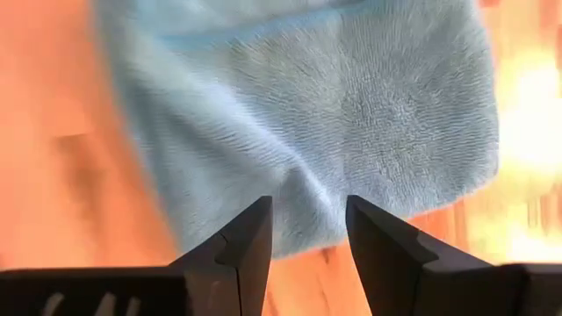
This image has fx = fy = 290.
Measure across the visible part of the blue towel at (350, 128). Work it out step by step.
True size ≈ 23.2 cm
Endpoints: (129, 128), (497, 128)
Size in pixels = 497 - 129 = 368 px
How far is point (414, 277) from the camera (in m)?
0.061
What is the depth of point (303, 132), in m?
0.167
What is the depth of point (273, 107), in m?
0.161
